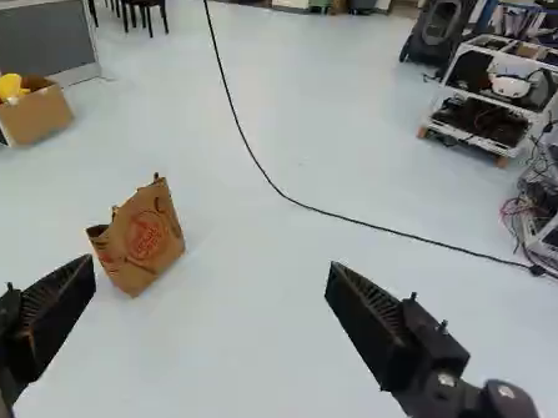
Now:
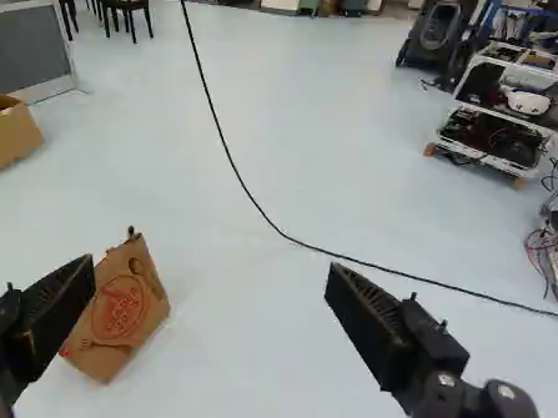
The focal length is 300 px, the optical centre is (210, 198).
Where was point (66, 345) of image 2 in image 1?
[107, 258]
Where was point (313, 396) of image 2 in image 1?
[304, 313]
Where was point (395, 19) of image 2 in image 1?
[403, 18]
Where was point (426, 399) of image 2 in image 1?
on the gripper
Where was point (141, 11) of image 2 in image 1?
[157, 8]
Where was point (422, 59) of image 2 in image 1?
[424, 54]
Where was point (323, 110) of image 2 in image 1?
[327, 98]
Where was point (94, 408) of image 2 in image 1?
[126, 315]
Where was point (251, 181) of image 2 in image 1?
[258, 156]
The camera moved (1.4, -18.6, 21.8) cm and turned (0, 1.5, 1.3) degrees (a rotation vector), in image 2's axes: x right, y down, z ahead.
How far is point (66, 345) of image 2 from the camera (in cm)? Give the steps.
Match in image 1: (107, 258)
Lens distortion: small
With the camera's turn undone = (107, 258) rotated by (0, -1.5, -1.3) degrees = (100, 261)
Disparity in y = 261 − 345 = -84 px
Pixels from centre = 261 − 198 = 63 px
Depth = (focal length × move down − pixels from centre × move ahead) / disparity = (300 × (-18.6) − 63 × 21.8) / (-84) = (-5580 − 1373.4) / (-84) = -6953.4 / (-84) = 82.8 cm
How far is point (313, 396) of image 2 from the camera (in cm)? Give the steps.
Match in image 1: (304, 313)
Lens distortion: small
With the camera's turn undone = (304, 313) rotated by (0, -1.5, -1.3) degrees = (298, 310)
Disparity in y = 310 − 396 = -86 px
Pixels from centre = 310 − 198 = 112 px
Depth = (focal length × move down − pixels from centre × move ahead) / disparity = (300 × (-18.6) − 112 × 21.8) / (-86) = (-5580 − 2441.6) / (-86) = -8021.6 / (-86) = 93.3 cm
